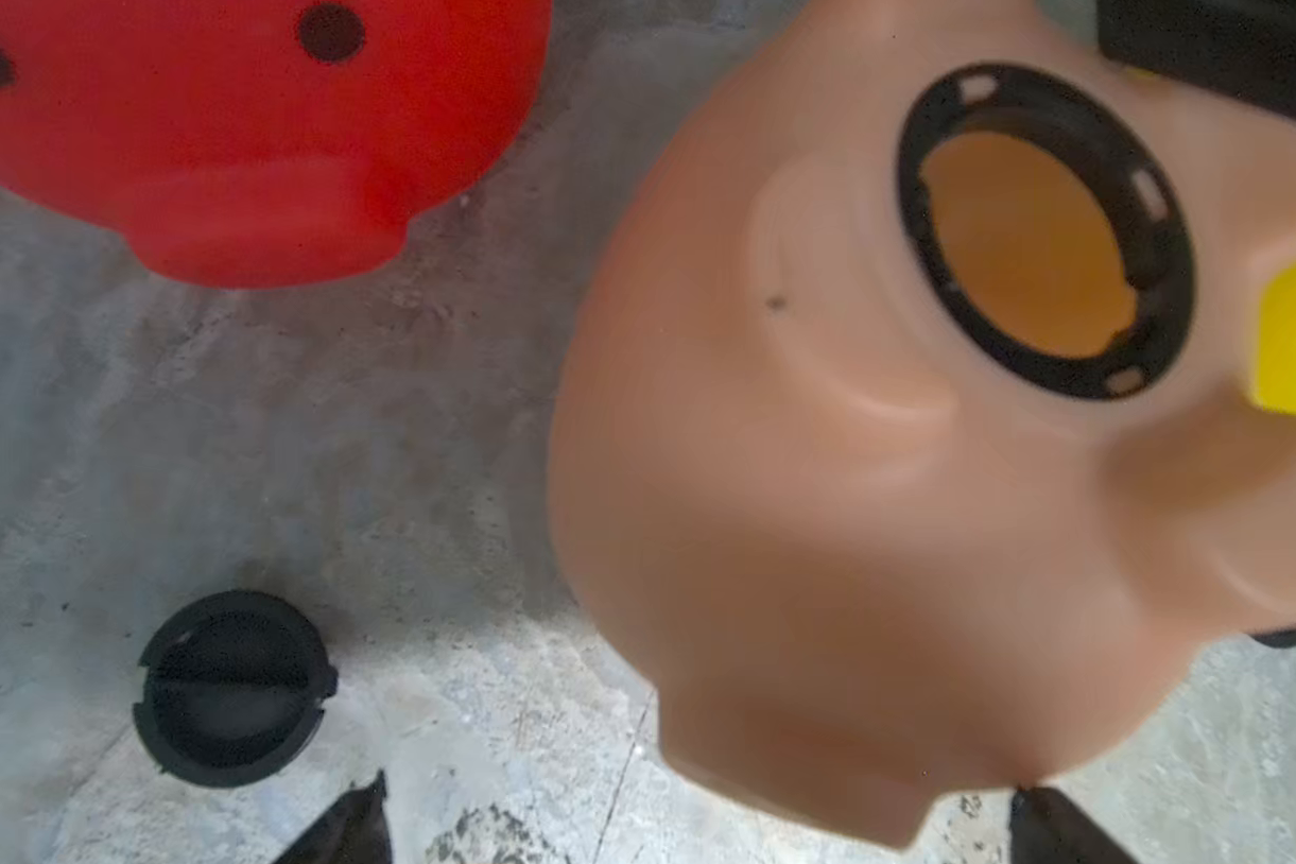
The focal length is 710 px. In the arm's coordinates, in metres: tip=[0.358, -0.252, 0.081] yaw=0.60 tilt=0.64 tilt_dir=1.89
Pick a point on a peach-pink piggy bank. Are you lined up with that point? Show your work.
Peach-pink piggy bank: at (906, 477)
Spot straight below the gripper: (634, 688)
Error right in the image ≈ 0.016 m
Error up in the image ≈ 0.040 m
Image right, in the arm's axes = (cos(yaw), sin(yaw)) = (cos(0.60), sin(0.60)) = (0.825, 0.565)
Image up, in the arm's axes = (-sin(yaw), cos(yaw)) = (-0.565, 0.825)
Move = error right × image right + error up × image up = 0.016 × (0.825, 0.565) + 0.040 × (-0.565, 0.825) = (-0.009, 0.042) m
Target = tip + move = (0.358, -0.252) + (-0.009, 0.042) = (0.349, -0.210) m
Length of the move = √((-0.009)² + 0.042²) = 0.043 m
Lined up (within 0.02 m)? 0.043 ≥ 0.02, so no
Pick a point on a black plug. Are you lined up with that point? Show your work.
Black plug: at (234, 685)
Spot straight below the gripper: (634, 688)
Error right in the image ≈ -0.081 m
Error up in the image ≈ 0.005 m
Image right, in the arm's axes = (cos(yaw), sin(yaw)) = (cos(0.60), sin(0.60)) = (0.825, 0.565)
Image up, in the arm's axes = (-sin(yaw), cos(yaw)) = (-0.565, 0.825)
Move = error right × image right + error up × image up = -0.081 × (0.825, 0.565) + 0.005 × (-0.565, 0.825) = (-0.070, -0.042) m
Target = tip + move = (0.358, -0.252) + (-0.070, -0.042) = (0.288, -0.294) m
Length of the move = √((-0.070)² + (-0.042)²) = 0.082 m
Lined up (within 0.02 m)? 0.082 ≥ 0.02, so no
